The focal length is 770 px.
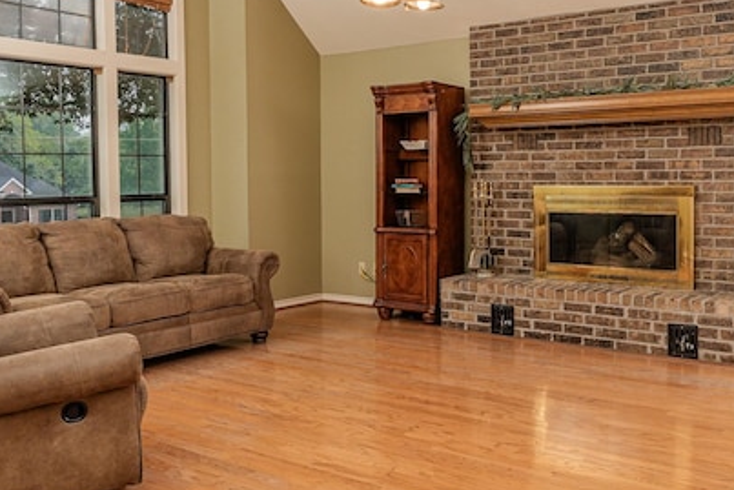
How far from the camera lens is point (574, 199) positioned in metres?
6.30

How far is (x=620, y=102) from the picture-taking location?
5.67 m

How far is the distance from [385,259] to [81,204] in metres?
2.59

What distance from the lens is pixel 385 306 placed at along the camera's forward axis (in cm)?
692

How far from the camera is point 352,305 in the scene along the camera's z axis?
7695 mm

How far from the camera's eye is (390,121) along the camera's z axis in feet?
23.0

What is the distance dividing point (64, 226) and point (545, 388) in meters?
3.49

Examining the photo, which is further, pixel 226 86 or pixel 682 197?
pixel 226 86

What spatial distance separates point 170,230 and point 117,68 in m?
1.47

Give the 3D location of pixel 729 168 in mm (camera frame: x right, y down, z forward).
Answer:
(2661, -562, 5564)

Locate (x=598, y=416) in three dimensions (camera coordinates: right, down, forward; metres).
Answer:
(1.22, 0.90, 4.09)

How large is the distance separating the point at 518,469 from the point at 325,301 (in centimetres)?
469

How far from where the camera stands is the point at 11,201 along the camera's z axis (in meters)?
5.84

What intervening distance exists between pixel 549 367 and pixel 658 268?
1456 mm

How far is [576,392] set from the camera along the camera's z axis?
454 centimetres

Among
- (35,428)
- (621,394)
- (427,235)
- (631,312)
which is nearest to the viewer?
(35,428)

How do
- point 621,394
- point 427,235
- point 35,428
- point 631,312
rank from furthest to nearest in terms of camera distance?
point 427,235 > point 631,312 > point 621,394 > point 35,428

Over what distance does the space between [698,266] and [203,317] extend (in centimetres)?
368

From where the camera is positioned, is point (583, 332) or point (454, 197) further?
point (454, 197)

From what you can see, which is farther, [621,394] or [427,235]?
[427,235]

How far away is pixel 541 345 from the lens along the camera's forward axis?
19.1ft

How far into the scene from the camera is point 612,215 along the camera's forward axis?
611 centimetres

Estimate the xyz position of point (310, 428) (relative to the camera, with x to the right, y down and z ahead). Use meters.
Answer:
(-0.28, 0.92, 3.95)
